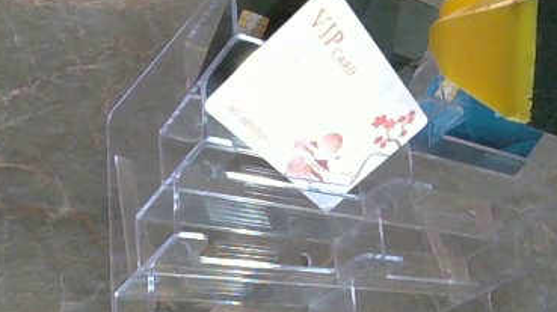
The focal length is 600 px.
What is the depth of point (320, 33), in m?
0.187
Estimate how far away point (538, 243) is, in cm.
41.7
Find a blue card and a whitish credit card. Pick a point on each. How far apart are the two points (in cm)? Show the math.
Blue card: at (482, 131), depth ≈ 26.5 cm
Whitish credit card: at (319, 98), depth ≈ 20.5 cm
Difference in the image plane ≈ 8.5 cm
Depth difference = 26.5 - 20.5 = 6.0 cm
Straight-line distance = √(difference in the image plane² + depth difference²) = √(8.5² + 6.0²) = 10.4 cm
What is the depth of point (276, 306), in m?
0.273
